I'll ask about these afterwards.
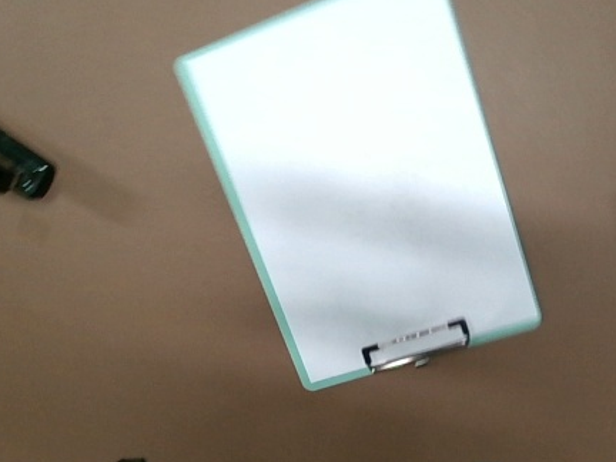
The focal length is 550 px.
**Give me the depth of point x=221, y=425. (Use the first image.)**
52.7 cm or so.

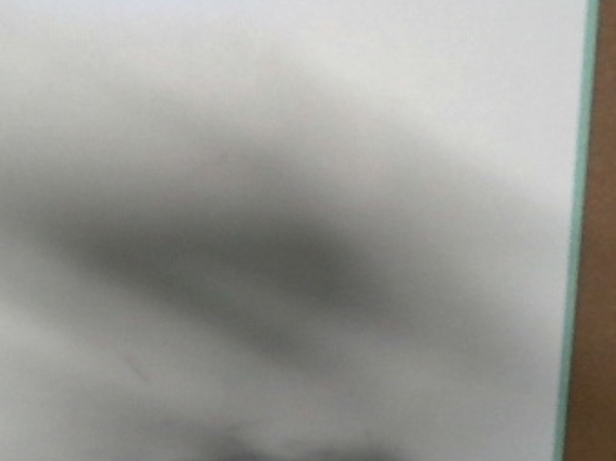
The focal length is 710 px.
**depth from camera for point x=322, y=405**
Roughly 16.0 cm from the viewpoint.

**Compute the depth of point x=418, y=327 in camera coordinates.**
The camera is 16.0 cm from point x=418, y=327.

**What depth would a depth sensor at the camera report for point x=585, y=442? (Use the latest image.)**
Approximately 16.8 cm.

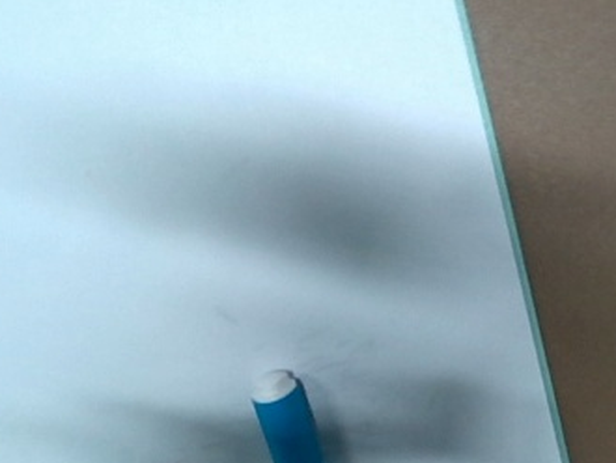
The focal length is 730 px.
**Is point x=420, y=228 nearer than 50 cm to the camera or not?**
Yes

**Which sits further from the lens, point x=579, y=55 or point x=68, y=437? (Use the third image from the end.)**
Point x=68, y=437 is the more distant one.

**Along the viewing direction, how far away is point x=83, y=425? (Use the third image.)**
Around 25.2 cm.

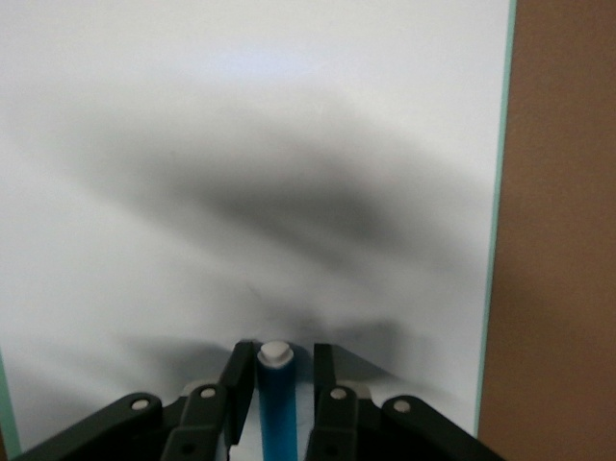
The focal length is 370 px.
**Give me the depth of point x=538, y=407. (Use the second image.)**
16.5 cm.

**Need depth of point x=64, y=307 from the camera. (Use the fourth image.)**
16.0 cm, roughly.

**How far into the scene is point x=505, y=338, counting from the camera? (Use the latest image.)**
About 16.0 cm.

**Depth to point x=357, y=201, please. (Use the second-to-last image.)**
About 23.3 cm from the camera.

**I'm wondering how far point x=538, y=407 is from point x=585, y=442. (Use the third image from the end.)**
About 1.6 cm.

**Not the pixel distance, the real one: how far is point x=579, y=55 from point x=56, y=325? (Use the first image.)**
Around 51.6 cm.

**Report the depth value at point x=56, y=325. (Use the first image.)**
Estimated at 53.8 cm.

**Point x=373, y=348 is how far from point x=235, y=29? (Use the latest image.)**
My estimate is 13.7 cm.

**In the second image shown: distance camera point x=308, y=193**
The camera is 15.4 cm from point x=308, y=193.

